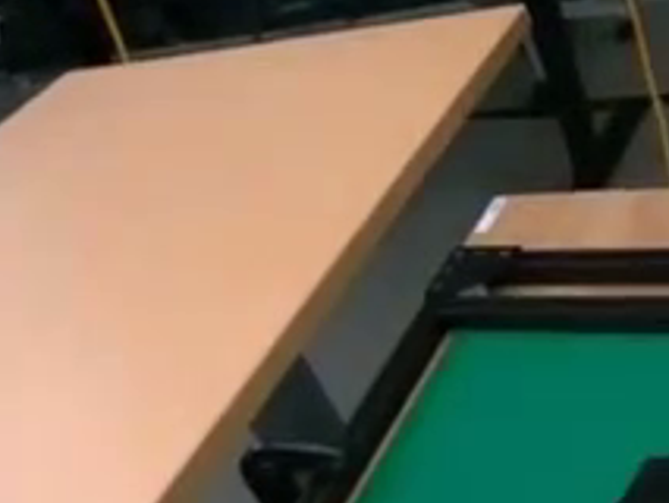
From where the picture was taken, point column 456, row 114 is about 108.9 cm away.
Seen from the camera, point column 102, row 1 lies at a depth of 236.9 cm.
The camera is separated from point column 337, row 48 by 134.2 cm.
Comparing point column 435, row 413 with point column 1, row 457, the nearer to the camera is point column 435, row 413.
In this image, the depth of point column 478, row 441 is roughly 66.0 cm.
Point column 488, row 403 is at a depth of 68.8 cm.
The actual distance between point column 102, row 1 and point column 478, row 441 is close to 191.0 cm.
